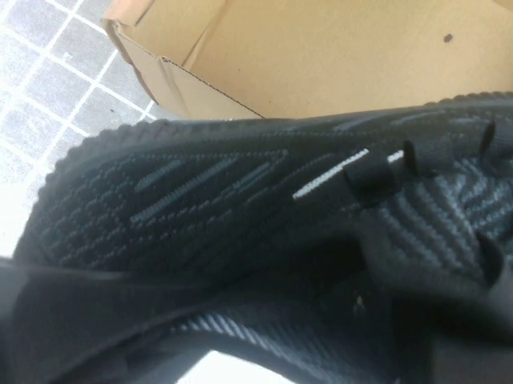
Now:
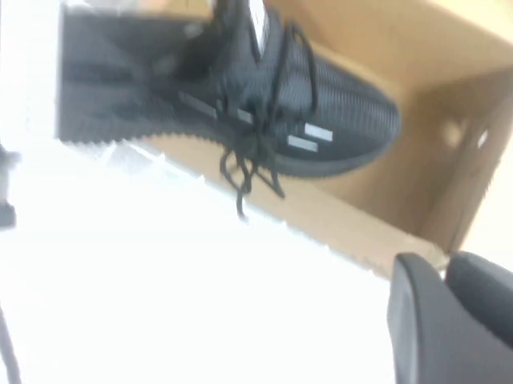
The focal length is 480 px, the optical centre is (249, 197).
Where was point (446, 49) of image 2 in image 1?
out of view
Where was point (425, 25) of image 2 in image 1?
out of view
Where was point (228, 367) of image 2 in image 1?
out of view
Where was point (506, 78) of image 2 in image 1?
out of view
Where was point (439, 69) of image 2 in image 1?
out of view
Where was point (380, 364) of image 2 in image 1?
out of view
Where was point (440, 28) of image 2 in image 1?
out of view
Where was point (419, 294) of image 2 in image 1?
on the gripper
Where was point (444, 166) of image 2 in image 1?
out of view
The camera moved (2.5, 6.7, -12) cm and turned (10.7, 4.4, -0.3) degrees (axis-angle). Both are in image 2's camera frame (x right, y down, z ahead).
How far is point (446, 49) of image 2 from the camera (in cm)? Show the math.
Same point in image 1: out of view, so can't triangulate
Depth by eye ≈ 46.1 cm
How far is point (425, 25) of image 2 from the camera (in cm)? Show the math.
Same point in image 1: out of view, so can't triangulate
Depth by eye ≈ 44.9 cm
